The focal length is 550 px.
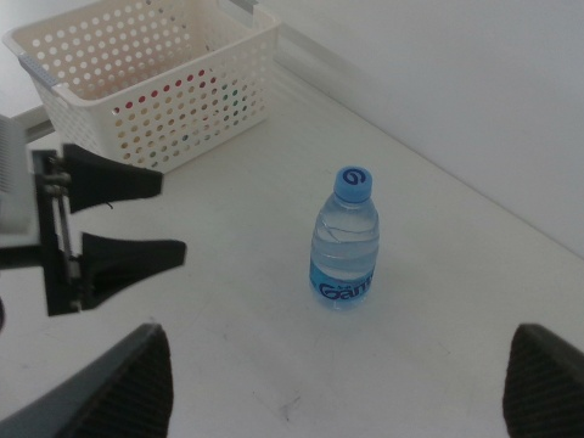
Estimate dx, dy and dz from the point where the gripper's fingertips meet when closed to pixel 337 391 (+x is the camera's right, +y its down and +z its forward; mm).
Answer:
(32, 124, 382)

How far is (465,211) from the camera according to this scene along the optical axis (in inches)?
26.06

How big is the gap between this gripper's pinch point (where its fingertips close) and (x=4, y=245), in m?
0.275

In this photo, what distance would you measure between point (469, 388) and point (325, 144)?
1.187 ft

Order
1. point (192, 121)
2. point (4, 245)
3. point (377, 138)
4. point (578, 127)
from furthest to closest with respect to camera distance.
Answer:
point (377, 138)
point (192, 121)
point (578, 127)
point (4, 245)

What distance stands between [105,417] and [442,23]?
1.960ft

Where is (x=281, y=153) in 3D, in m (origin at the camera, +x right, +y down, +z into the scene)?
(-0.013, -0.085, 0.717)

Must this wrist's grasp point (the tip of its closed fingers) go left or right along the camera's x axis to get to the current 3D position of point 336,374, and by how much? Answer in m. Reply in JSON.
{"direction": "right", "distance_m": 0.032}

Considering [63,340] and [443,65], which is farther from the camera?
[443,65]

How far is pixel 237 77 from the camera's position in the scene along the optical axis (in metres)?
0.659

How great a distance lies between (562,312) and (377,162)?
0.920 ft

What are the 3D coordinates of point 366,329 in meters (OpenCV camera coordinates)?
(0.075, 0.110, 0.547)

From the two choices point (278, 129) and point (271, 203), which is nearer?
point (271, 203)

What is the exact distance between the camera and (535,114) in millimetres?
571

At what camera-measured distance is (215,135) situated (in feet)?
2.296

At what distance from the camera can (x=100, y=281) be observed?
0.350m

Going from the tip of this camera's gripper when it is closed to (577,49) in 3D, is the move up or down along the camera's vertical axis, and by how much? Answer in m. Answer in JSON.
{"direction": "up", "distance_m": 0.189}

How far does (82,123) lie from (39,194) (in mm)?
243

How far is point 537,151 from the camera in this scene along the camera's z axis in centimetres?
59.3

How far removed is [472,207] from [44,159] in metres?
0.485

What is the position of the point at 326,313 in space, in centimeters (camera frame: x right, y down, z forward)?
(3.5, 9.6, 55.7)

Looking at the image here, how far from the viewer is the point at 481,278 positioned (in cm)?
59.6

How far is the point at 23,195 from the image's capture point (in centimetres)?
30.9

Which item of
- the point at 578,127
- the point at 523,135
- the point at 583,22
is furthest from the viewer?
the point at 523,135

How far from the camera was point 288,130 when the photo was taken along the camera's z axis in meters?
0.748

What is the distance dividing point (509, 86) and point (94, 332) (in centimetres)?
48.7

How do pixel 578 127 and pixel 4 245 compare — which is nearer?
pixel 4 245
